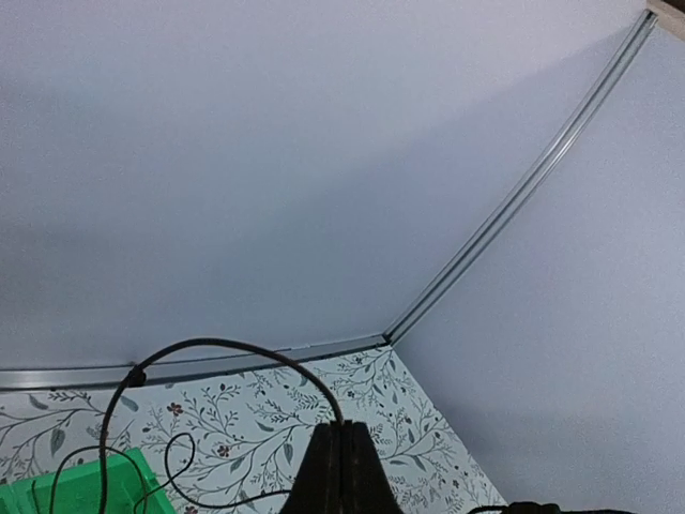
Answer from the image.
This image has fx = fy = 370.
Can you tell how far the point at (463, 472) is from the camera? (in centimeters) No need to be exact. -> 57
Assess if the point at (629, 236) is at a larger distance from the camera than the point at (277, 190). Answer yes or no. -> Yes
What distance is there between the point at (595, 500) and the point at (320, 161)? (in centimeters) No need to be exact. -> 80
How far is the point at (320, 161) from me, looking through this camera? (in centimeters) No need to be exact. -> 34
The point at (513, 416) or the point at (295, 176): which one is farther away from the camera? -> point at (513, 416)
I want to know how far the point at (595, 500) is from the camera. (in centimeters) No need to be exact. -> 48
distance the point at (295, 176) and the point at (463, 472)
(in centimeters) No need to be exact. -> 60
